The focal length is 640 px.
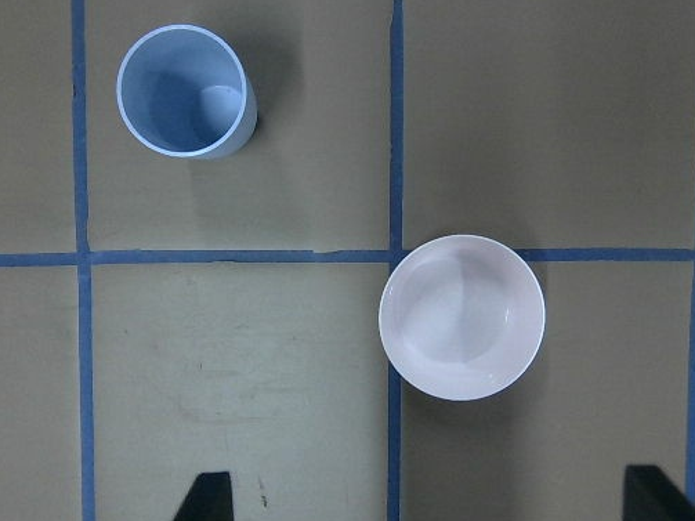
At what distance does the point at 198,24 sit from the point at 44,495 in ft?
1.268

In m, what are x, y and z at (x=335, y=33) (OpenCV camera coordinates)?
(-0.009, -0.173, 0.487)

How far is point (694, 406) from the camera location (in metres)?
0.502

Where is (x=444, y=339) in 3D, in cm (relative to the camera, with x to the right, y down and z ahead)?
(7.6, 6.2, 50.0)

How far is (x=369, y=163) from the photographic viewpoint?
1.620 ft

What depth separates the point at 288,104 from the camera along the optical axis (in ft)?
1.614

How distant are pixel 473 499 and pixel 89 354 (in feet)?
1.061

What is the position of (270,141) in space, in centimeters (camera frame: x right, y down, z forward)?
(-5.9, -9.1, 49.4)

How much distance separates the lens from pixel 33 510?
0.517 meters

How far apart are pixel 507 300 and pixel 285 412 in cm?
19.4

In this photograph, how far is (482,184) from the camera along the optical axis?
0.493 m

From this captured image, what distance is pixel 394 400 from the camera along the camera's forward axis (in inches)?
19.93

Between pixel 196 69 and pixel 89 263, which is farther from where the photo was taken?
pixel 89 263

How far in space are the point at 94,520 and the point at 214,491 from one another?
447mm

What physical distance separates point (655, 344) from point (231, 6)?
1.384 ft

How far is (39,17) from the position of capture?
49.0 centimetres

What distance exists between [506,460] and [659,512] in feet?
1.325

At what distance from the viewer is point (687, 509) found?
0.121 m

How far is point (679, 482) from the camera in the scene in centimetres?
50.7
